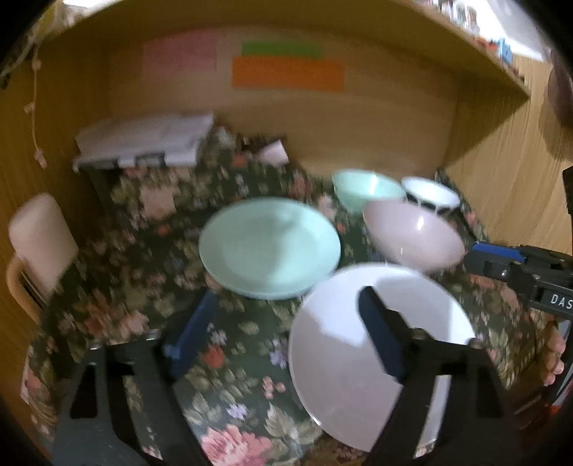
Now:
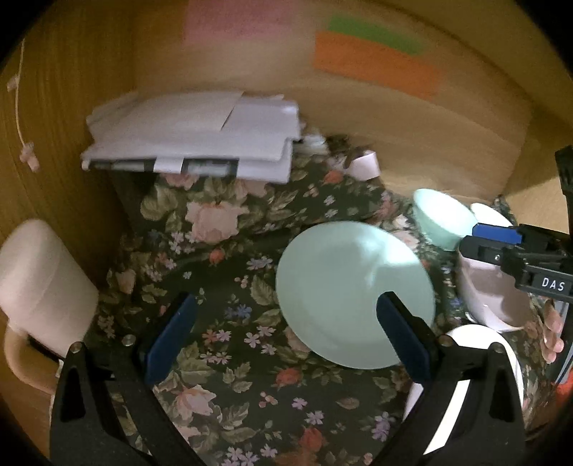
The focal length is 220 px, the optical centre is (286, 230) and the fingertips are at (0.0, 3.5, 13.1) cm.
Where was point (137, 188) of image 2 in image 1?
[108, 183]
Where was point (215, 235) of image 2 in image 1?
[160, 212]
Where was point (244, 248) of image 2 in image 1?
[183, 223]
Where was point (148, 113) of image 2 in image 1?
[116, 131]
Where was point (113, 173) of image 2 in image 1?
[93, 173]
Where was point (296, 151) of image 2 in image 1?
[209, 145]
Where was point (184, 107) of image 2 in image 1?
[140, 124]
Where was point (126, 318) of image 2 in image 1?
[96, 271]
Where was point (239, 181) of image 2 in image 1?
[171, 169]
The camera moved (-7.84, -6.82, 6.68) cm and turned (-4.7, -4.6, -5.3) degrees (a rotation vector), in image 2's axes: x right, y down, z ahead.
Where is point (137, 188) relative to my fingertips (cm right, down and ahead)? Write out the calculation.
Match in image 1: (108, 183)
Lens distortion: too large to triangulate
Depth ≈ 20.2 cm
Right of the camera ≈ -16.7 cm
Down from the camera ≈ -4.6 cm
From the fingertips = (right, down, depth) - fingertips = (-16.7, -4.6, 20.2) - (0.0, 3.5, 13.1) = (-16.7, -8.1, 7.1) cm
Between the fingers? no
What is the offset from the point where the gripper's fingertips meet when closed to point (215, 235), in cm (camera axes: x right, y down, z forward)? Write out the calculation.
Match in image 1: (160, 212)
Lens distortion: too large to triangulate
Depth ≈ 21.1 cm
Right of the camera ≈ -7.0 cm
Down from the camera ≈ 0.5 cm
From the fingertips = (right, down, depth) - fingertips = (-7.0, 0.5, 21.1) - (0.0, 3.5, 13.1) = (-7.0, -3.0, 8.0) cm
Between the fingers? no
